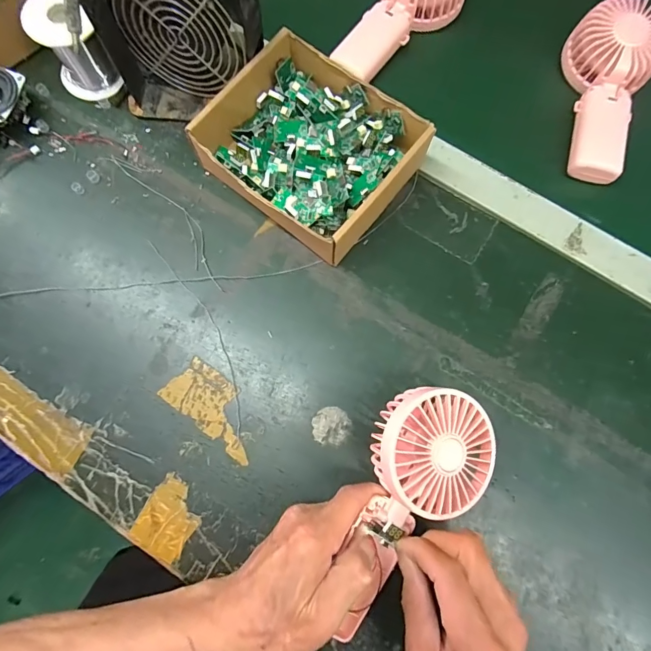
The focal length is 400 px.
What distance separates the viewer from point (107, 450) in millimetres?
325

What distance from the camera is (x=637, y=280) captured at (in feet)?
1.177

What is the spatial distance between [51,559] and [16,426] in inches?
31.36

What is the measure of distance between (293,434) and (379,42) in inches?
15.25

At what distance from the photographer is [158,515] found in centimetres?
31.5

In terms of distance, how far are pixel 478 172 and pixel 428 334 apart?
166mm

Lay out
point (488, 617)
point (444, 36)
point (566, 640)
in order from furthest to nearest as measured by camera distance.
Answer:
point (444, 36) → point (566, 640) → point (488, 617)

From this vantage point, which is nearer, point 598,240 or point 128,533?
point 128,533

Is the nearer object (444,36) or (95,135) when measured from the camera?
(95,135)

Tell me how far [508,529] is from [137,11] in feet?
1.685

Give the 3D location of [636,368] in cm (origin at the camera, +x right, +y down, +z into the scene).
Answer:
(26.9, 3.7, 34.6)

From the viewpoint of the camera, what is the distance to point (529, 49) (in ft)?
1.390

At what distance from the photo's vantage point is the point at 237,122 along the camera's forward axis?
37.1 cm

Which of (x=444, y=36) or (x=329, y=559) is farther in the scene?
(x=444, y=36)

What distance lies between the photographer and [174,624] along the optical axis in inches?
9.90

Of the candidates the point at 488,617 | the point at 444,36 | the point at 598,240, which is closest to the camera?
the point at 488,617

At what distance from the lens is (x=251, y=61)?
0.345m

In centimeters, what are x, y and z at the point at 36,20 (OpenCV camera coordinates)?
(-24.5, -25.9, 33.9)

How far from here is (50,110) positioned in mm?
393

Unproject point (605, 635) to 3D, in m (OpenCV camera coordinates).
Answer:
(0.211, 0.233, 0.301)

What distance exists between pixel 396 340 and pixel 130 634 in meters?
0.275

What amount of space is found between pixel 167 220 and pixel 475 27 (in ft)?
1.252

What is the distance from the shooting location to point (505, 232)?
37.0cm
